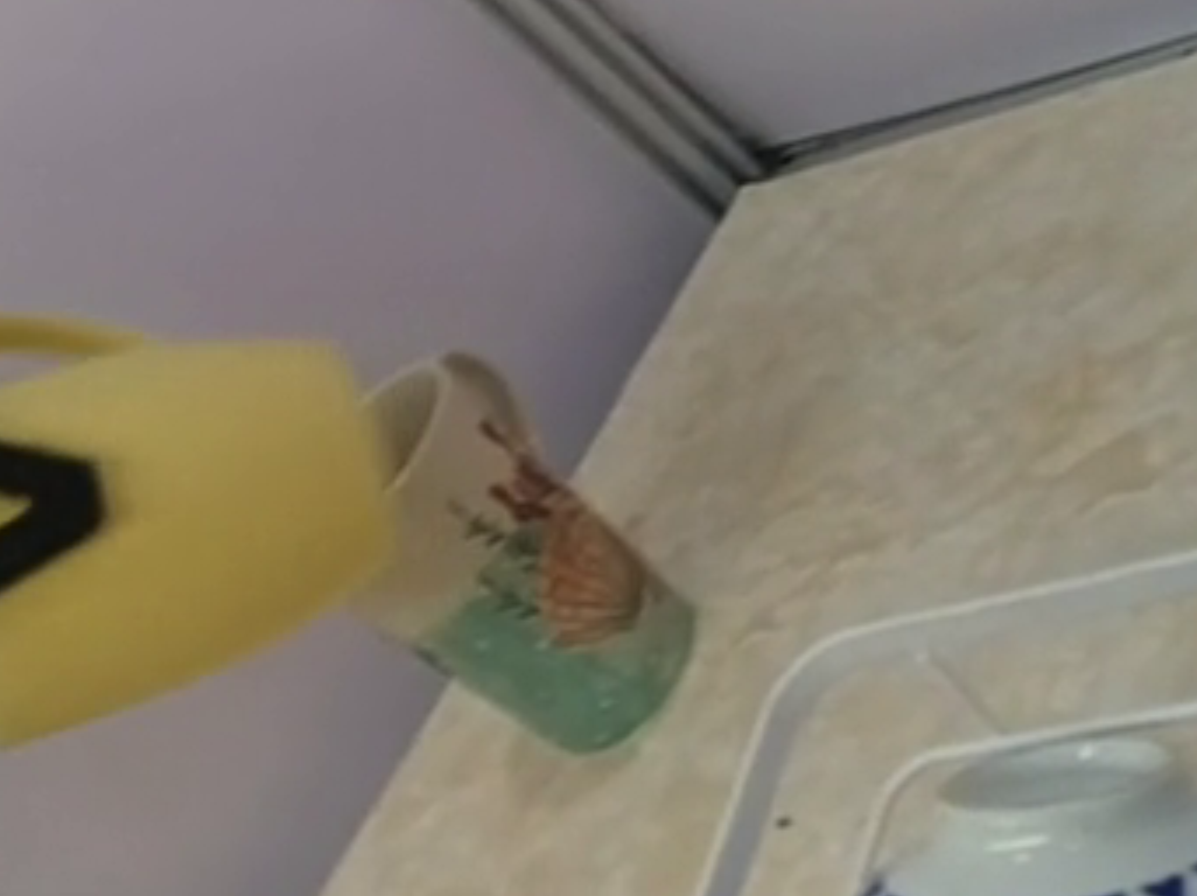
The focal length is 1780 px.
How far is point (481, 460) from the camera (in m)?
0.613
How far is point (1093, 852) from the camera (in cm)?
28.9
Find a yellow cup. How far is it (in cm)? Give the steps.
Position in the image: (239, 453)
Endpoints: (135, 334), (193, 676)
Apparent span = √((193 - 135)² + (676 - 334)²) = 347 px
Physical span ≈ 7.8 cm
Depth = focal length · physical span / apparent span = 1780 · 7.8 / 347 = 40.0 cm
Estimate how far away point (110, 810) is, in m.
0.744
